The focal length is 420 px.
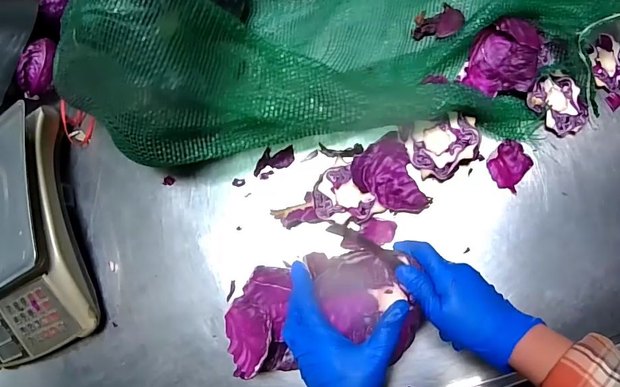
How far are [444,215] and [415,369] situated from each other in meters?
0.187

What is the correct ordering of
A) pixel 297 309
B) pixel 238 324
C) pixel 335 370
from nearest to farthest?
pixel 335 370 → pixel 297 309 → pixel 238 324

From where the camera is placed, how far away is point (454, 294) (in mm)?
336

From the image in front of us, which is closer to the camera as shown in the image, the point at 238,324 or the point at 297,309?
the point at 297,309

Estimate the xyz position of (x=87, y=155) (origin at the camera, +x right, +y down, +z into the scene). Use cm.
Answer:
(-33.5, -6.5, 55.4)

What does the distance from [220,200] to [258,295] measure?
0.421ft

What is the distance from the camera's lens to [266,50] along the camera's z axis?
1.471ft

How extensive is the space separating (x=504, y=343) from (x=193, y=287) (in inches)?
14.42

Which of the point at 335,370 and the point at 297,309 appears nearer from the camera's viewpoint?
the point at 335,370

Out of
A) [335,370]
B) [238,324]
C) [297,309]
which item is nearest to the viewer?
[335,370]

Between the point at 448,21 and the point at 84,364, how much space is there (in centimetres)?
69.4

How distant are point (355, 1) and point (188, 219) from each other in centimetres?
34.1

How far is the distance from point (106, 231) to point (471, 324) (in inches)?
19.02

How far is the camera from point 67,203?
523 mm

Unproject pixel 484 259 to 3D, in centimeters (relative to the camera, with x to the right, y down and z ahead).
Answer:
(20.0, 7.5, 44.5)

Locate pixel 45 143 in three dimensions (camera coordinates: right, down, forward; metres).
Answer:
(-0.379, -0.082, 0.499)

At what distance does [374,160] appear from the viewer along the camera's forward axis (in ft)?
1.523

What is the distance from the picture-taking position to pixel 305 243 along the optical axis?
0.487 meters

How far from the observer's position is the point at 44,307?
46.8 cm

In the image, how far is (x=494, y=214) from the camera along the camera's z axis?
449 mm

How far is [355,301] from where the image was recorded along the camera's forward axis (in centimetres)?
35.3

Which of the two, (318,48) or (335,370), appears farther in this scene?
(318,48)

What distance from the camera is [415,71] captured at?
471mm
